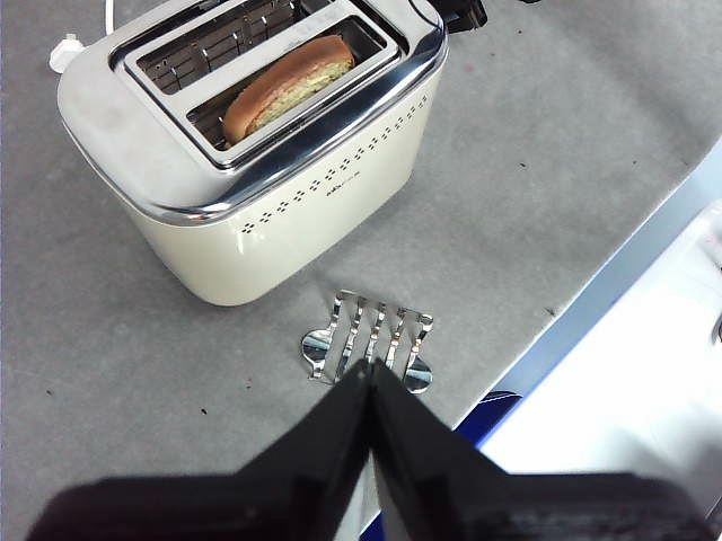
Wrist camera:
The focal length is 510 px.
1. farther from camera: the point at column 394, row 284 or the bread @ column 290, row 85? Reply in plain English.
Farther: the point at column 394, row 284
2. Need depth of the point at column 461, row 309 from the camera. Reply in plain English.
That's 47.5 cm.
3. Give me the range from the camera to the point at column 153, row 484. Reply in plain English.
It's roughly 5.7 cm from the lens.
4. Looking from the camera, how much further away is the point at column 64, row 223 than the point at column 226, row 211? Reply in plain English.
Just about 17.6 cm.
5. depth from camera for the point at column 405, row 278
Reply in plain English.
Depth: 48.2 cm.
